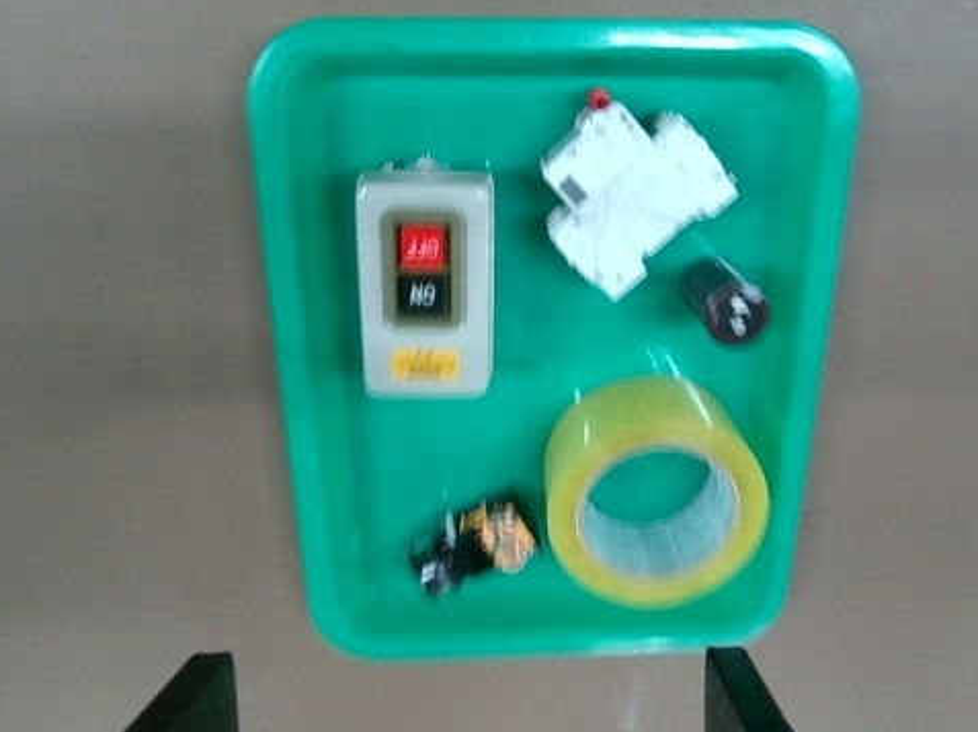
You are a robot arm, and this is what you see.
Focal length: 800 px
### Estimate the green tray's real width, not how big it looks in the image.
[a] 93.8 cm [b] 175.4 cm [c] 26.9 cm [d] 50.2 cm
c

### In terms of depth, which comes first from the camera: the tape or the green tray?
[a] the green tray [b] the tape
a

